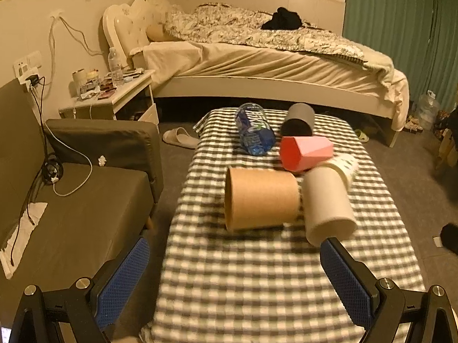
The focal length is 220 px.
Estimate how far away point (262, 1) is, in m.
1.87
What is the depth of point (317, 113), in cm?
143.7
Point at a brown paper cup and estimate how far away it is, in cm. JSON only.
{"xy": [259, 199], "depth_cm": 24.9}
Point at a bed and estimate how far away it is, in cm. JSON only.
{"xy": [259, 55], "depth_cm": 110.5}
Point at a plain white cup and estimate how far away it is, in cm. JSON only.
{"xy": [327, 206], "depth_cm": 24.8}
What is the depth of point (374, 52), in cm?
114.1
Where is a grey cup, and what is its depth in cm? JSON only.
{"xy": [298, 119], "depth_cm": 40.5}
